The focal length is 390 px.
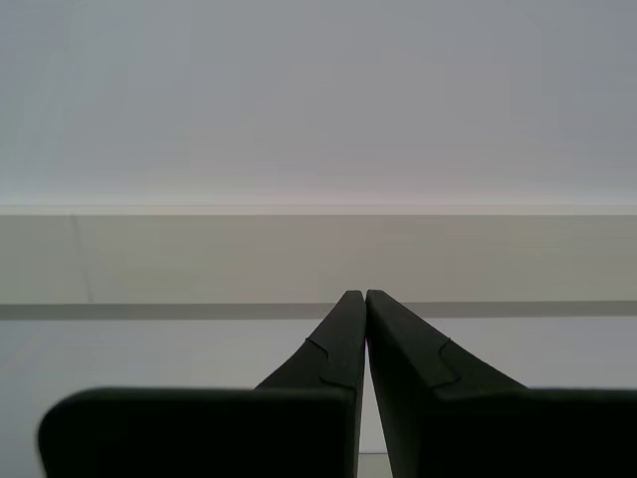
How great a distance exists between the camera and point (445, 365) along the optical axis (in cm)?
6.3

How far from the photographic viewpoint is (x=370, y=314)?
0.292ft

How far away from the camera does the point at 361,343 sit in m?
0.072

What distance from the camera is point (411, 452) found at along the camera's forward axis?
0.066 metres

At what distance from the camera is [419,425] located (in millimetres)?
62

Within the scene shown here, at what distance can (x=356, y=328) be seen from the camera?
77 millimetres

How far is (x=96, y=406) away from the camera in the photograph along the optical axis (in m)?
0.034

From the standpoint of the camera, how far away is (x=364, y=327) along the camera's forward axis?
0.264 feet

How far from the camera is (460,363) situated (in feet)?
0.208
